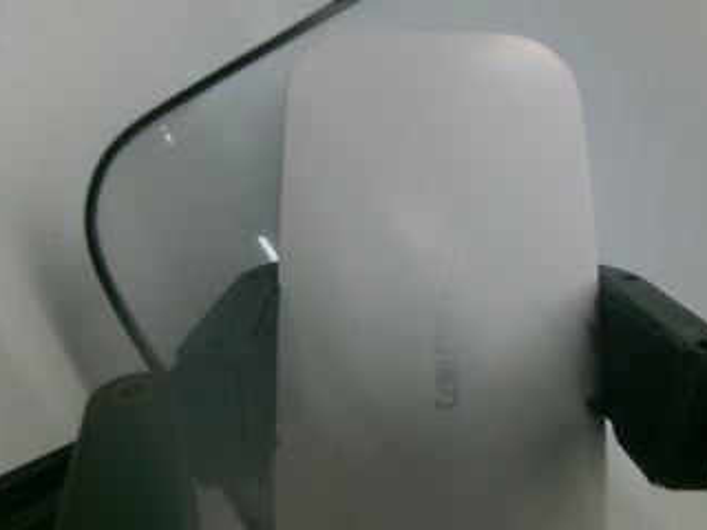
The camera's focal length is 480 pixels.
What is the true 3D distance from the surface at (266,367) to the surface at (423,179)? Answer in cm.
4.4 centimeters

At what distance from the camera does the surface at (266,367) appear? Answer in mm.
80 millimeters

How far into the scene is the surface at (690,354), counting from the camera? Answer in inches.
2.6 inches

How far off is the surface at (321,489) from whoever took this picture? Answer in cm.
8.6 centimeters

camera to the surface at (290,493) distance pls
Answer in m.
0.086 meters

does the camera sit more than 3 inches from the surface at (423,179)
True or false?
true

